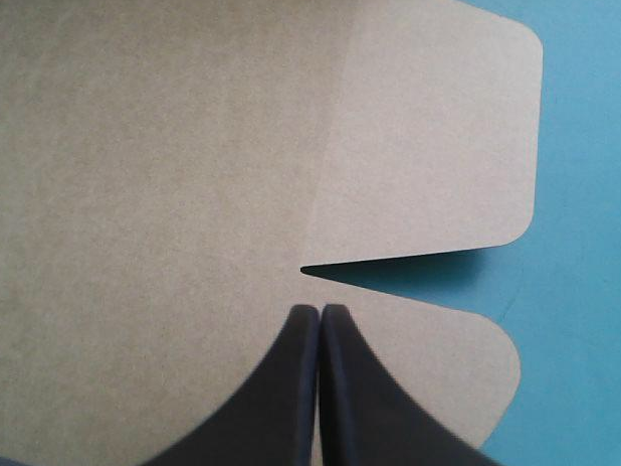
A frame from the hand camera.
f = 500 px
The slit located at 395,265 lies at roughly 0.243 meters from the camera.
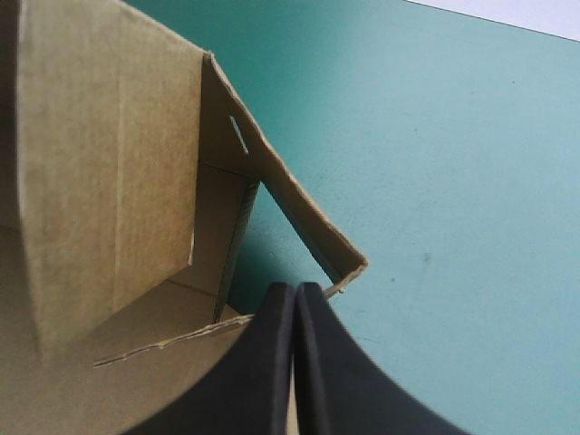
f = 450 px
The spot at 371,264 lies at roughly 0.377 meters from the camera.
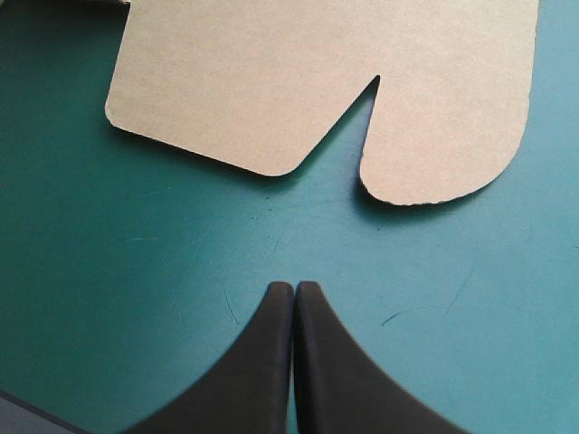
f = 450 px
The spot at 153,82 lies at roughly 0.293 meters from the camera.
